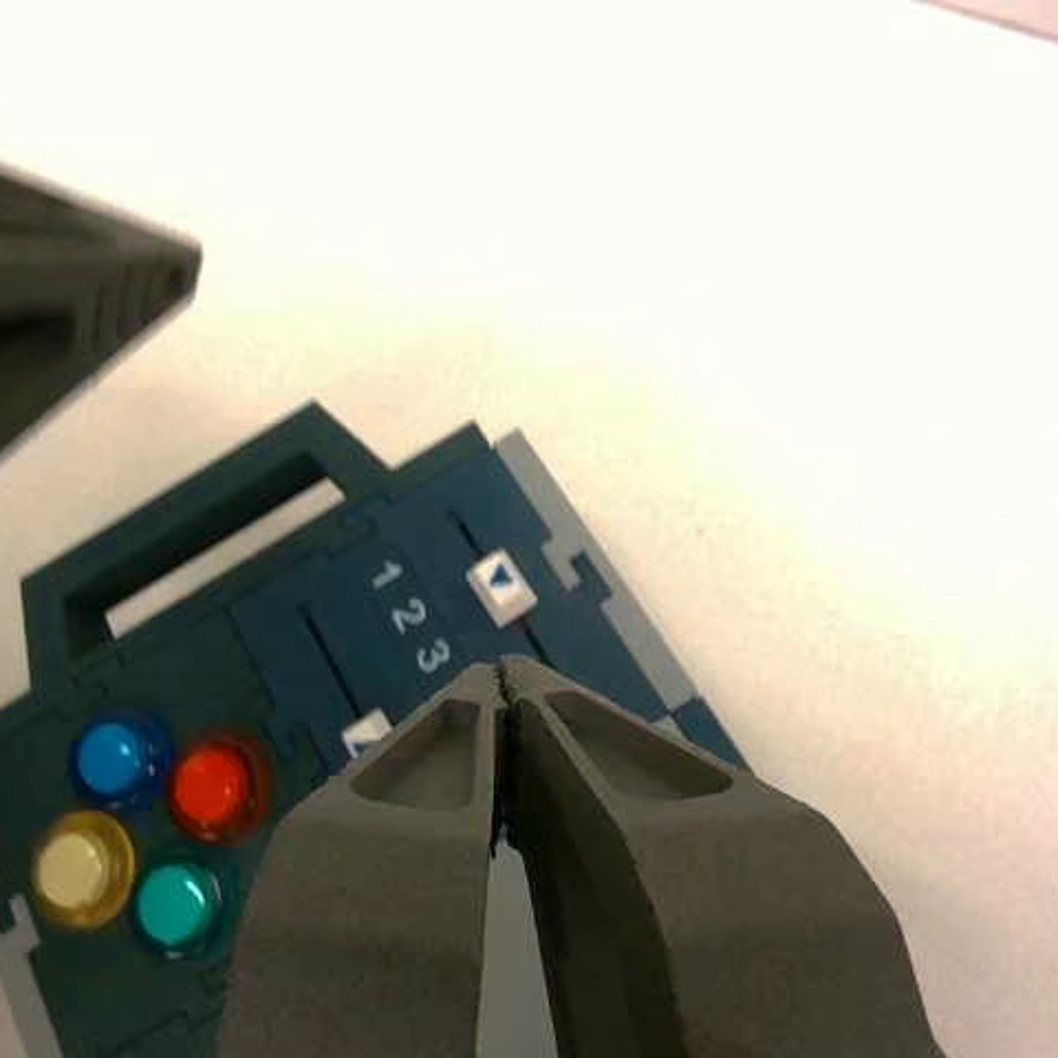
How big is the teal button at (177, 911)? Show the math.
Real span: about 2.3 cm
Edge pixels: (177, 865), (177, 948)
Span in the image = 948 - 865 = 83 px
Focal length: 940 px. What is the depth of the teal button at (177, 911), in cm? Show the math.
Distance from the camera = focal length * real span / span in the image = 940 * 2.3 / 83 = 26.0 cm
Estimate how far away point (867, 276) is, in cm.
39.4
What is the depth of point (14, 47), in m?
0.513
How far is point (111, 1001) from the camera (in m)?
0.271
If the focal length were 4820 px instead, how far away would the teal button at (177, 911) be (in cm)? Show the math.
Distance from the camera = focal length * real span / span in the image = 4820 * 2.3 / 83 = 133.6 cm
